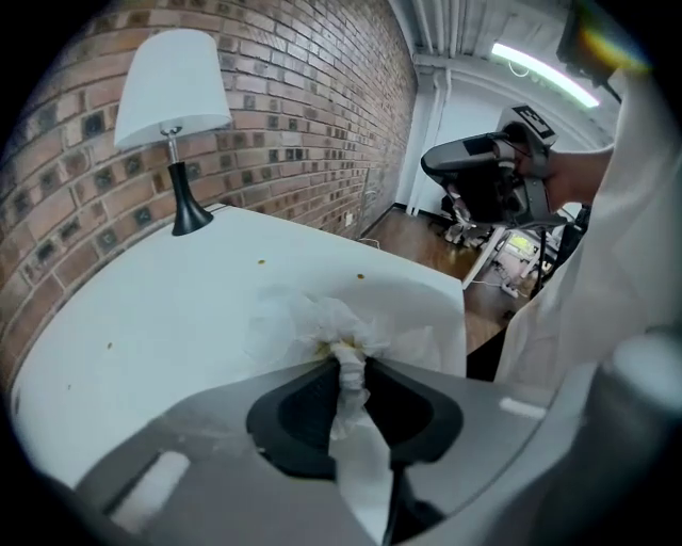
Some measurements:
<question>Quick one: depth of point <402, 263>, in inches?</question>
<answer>8.8 inches</answer>
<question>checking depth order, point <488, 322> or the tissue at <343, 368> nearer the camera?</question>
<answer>the tissue at <343, 368></answer>
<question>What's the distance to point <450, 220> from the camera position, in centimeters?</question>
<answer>251.0 centimeters</answer>
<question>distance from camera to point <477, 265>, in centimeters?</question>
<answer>115.1 centimeters</answer>
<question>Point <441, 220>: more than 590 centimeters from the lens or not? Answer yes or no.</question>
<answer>no</answer>
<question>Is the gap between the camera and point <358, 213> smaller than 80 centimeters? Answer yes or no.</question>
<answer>no</answer>
